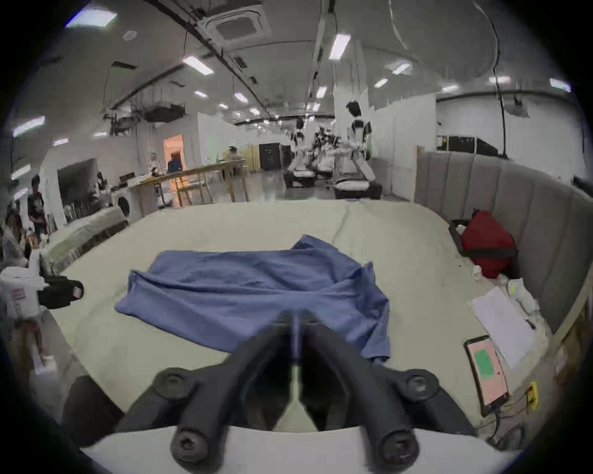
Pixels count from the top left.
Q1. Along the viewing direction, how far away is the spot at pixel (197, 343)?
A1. ~9.3 inches

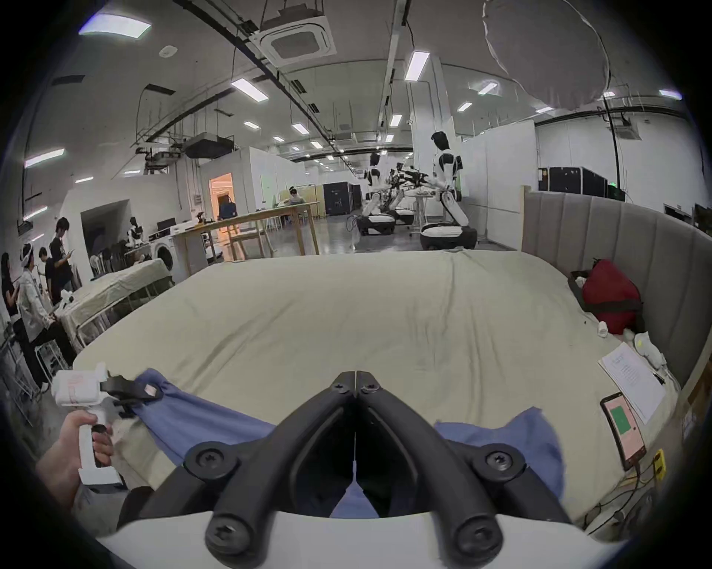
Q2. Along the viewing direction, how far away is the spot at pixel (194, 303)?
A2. ~26.9 inches

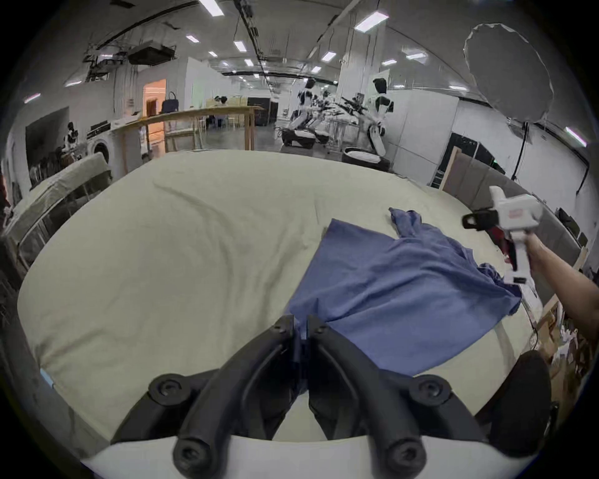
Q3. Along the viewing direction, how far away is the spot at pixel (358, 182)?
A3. ~27.1 inches

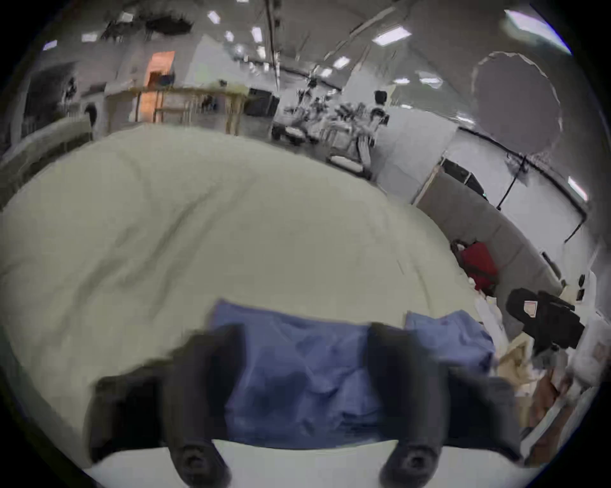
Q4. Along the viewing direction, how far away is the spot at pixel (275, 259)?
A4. ~10.0 inches

